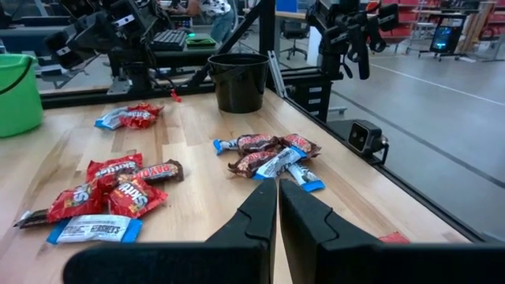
**The gripper tips — how far from the red packet at (x=136, y=197) (inches)? Roughly is fine. Format: JSON**
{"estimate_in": 10}

